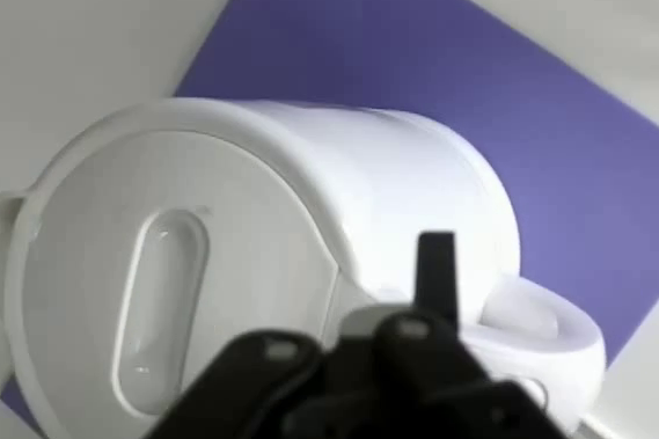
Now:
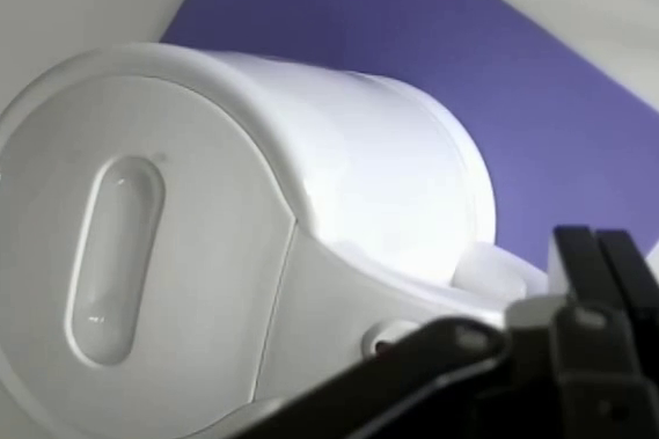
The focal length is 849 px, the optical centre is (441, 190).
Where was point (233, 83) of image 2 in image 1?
[271, 135]
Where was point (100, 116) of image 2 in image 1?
[142, 171]
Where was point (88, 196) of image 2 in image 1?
[132, 249]
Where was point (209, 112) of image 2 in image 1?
[250, 165]
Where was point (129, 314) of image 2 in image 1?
[174, 364]
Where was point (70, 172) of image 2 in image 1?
[113, 226]
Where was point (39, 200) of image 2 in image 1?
[84, 255]
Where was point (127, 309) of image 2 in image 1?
[173, 359]
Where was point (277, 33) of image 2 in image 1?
[297, 71]
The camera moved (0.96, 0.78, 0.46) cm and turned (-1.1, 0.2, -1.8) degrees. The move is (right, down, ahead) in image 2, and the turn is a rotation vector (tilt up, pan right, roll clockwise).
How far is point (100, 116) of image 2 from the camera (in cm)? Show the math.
In image 1: (142, 171)
Lens distortion: small
Without the rotation = (142, 171) rotated by (1.1, -0.2, 1.8) degrees = (139, 145)
Parallax in x = 139 - 100 = 39 px
Pixels from centre = 139 - 441 = -302 px
Depth = (focal length * move right - pixels from centre * move ahead) / parallax = (849 * 0.96 - (-302) * 0.46) / 39 = (815.04 - (-138.92)) / 39 = 953.96 / 39 = 24.5 cm
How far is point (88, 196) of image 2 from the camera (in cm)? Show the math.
In image 1: (132, 249)
Lens distortion: small
Without the rotation = (132, 249) rotated by (1.1, -0.2, 1.8) degrees = (128, 223)
Parallax in x = 128 - 88 = 40 px
Pixels from centre = 128 - 441 = -313 px
Depth = (focal length * move right - pixels from centre * move ahead) / parallax = (849 * 0.96 - (-313) * 0.46) / 40 = (815.04 - (-143.98)) / 40 = 959.02 / 40 = 24.0 cm
